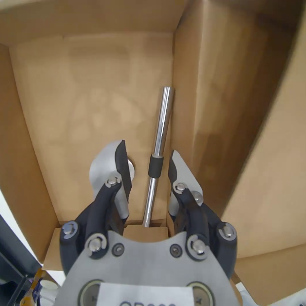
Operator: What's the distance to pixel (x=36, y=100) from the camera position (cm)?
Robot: 17.1 centimeters.
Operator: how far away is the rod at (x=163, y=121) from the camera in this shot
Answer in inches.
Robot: Depth: 7.2 inches.
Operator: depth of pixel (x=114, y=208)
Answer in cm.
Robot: Pixel (x=114, y=208) sits about 8.4 centimeters away.
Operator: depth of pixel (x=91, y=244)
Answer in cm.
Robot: Its depth is about 5.8 centimeters.
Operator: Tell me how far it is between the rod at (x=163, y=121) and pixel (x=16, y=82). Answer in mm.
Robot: It comes to 198 millimeters.
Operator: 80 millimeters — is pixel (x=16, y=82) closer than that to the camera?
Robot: No.
